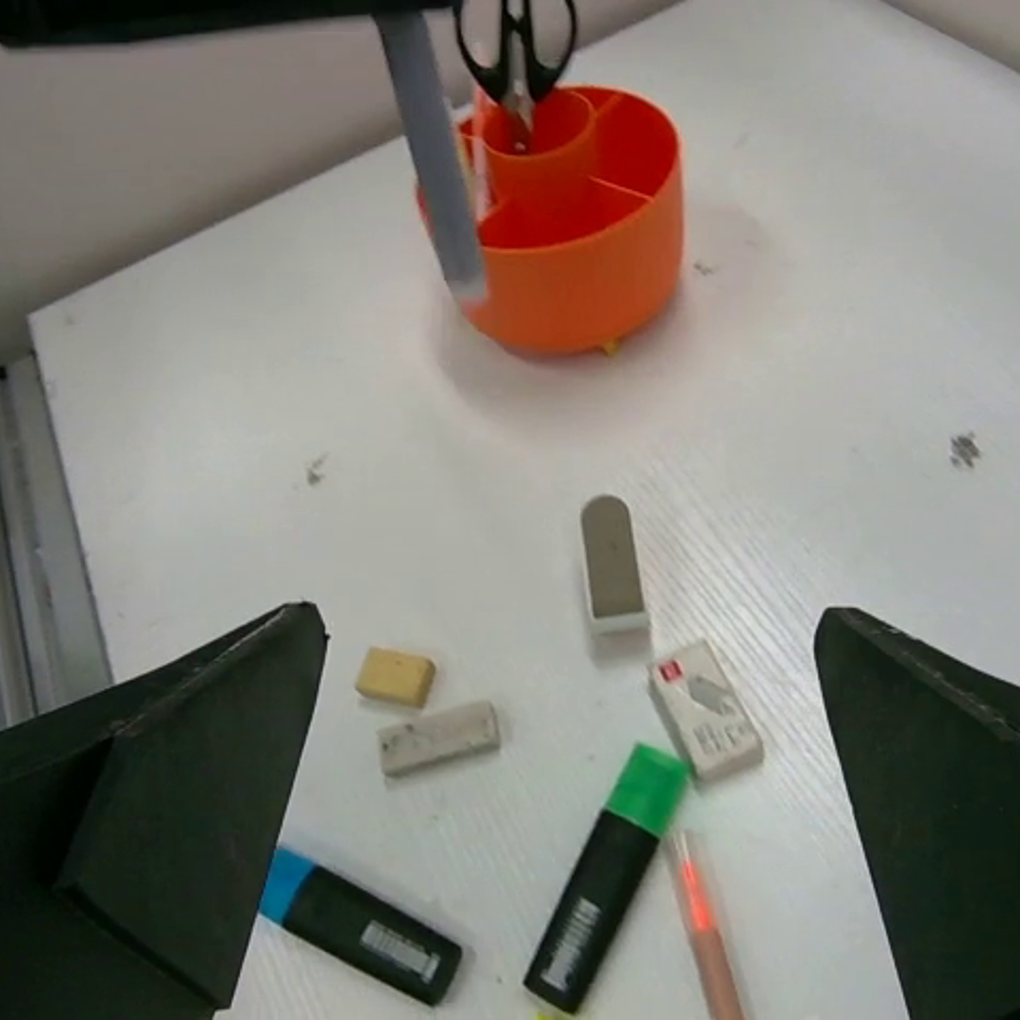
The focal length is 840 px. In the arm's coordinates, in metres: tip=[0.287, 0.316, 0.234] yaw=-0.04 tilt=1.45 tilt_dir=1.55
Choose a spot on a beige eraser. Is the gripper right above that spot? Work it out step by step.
Beige eraser: pixel (398, 678)
Where the gripper would land: (650, 874)
Gap right in the image ≈ -0.113 m
Gap up in the image ≈ 0.088 m
Image right, in the arm's axes = (cos(yaw), sin(yaw)) = (cos(-0.04), sin(-0.04)) = (0.999, -0.040)
Image up, in the arm's axes = (-sin(yaw), cos(yaw)) = (0.040, 0.999)
Move = gap right × image right + gap up × image up = -0.113 × (0.999, -0.040) + 0.088 × (0.040, 0.999) = (-0.109, 0.092) m
New position = tip + move = (0.287, 0.316) + (-0.109, 0.092) = (0.178, 0.408) m
Distance to move = √((-0.109)² + 0.092²) = 0.143 m
Lined up (within 0.02 m)? 0.143 ≥ 0.02, so no
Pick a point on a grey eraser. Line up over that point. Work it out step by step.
Grey eraser: pixel (466, 732)
Where the gripper would land: (650, 874)
Gap right in the image ≈ -0.078 m
Gap up in the image ≈ 0.061 m
Image right, in the arm's axes = (cos(yaw), sin(yaw)) = (cos(-0.04), sin(-0.04)) = (0.999, -0.040)
Image up, in the arm's axes = (-sin(yaw), cos(yaw)) = (0.040, 0.999)
Move = gap right × image right + gap up × image up = -0.078 × (0.999, -0.040) + 0.061 × (0.040, 0.999) = (-0.075, 0.064) m
New position = tip + move = (0.287, 0.316) + (-0.075, 0.064) = (0.212, 0.380) m
Distance to move = √((-0.075)² + 0.064²) = 0.099 m
Already lined up (within 0.02 m)? 0.099 ≥ 0.02, so no
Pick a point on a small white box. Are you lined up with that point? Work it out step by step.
Small white box: pixel (702, 710)
Where the gripper would land: (650, 874)
Gap right in the image ≈ 0.026 m
Gap up in the image ≈ 0.063 m
Image right, in the arm's axes = (cos(yaw), sin(yaw)) = (cos(-0.04), sin(-0.04)) = (0.999, -0.040)
Image up, in the arm's axes = (-sin(yaw), cos(yaw)) = (0.040, 0.999)
Move = gap right × image right + gap up × image up = 0.026 × (0.999, -0.040) + 0.063 × (0.040, 0.999) = (0.028, 0.062) m
New position = tip + move = (0.287, 0.316) + (0.028, 0.062) = (0.315, 0.378) m
Distance to move = √(0.028² + 0.062²) = 0.068 m
Lined up (within 0.02 m)? 0.068 ≥ 0.02, so no
